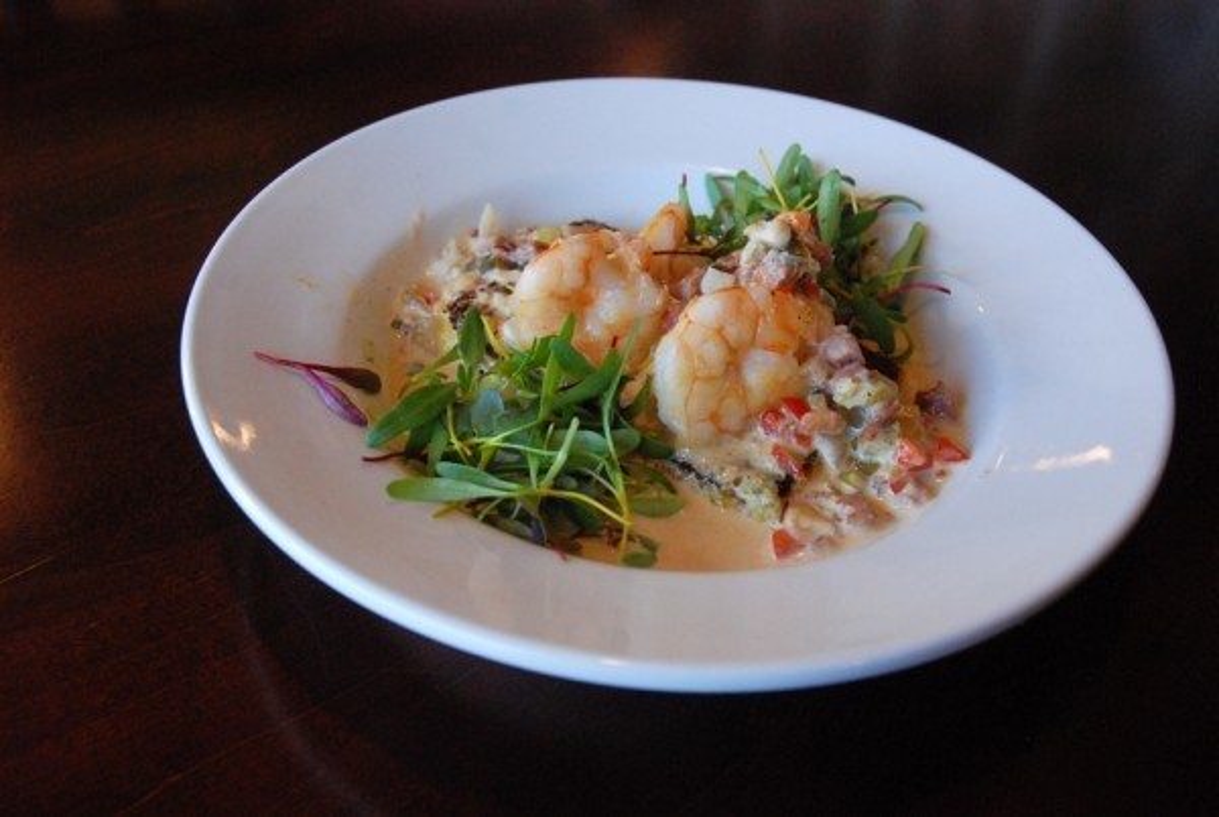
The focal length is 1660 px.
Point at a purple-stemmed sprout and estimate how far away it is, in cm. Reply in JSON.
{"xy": [332, 389], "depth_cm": 44.5}
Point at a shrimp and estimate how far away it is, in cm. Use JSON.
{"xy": [734, 360], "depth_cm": 45.9}
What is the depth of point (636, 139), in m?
0.567
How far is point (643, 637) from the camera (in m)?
0.368
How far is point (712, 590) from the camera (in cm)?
38.6
